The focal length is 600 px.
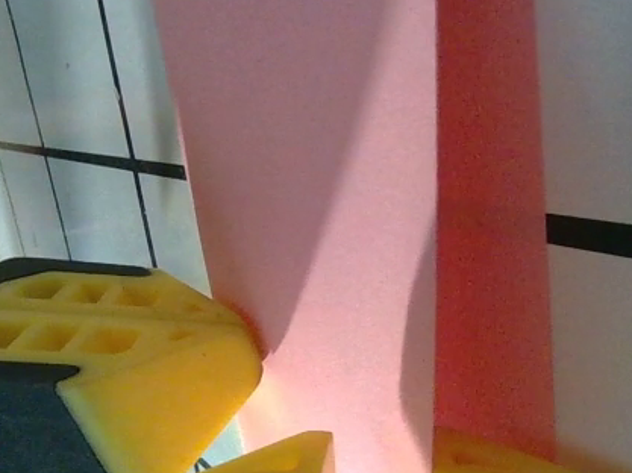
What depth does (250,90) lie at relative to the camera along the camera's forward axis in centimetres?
11.5

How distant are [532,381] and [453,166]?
3.2 cm

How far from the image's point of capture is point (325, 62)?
96mm

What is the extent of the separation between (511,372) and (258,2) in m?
0.075

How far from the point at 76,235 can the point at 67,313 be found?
0.126 m

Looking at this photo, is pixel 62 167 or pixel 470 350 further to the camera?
pixel 62 167

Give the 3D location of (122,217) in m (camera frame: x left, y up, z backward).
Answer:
(0.063, 0.006, -0.202)

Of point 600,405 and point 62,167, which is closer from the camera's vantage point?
point 600,405

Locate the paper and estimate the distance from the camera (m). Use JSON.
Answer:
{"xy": [314, 96], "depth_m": 0.100}

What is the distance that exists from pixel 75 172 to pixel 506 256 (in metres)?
0.191

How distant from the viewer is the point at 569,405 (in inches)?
3.06

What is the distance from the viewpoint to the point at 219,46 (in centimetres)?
12.1

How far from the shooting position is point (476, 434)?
9.2cm

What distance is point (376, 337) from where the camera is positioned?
0.336 feet

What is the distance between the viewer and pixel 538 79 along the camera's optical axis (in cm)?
6.9

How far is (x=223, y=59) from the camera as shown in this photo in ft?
0.397

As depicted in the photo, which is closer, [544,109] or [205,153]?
[544,109]

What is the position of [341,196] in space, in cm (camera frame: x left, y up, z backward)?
(-0.4, 0.7, -10.0)
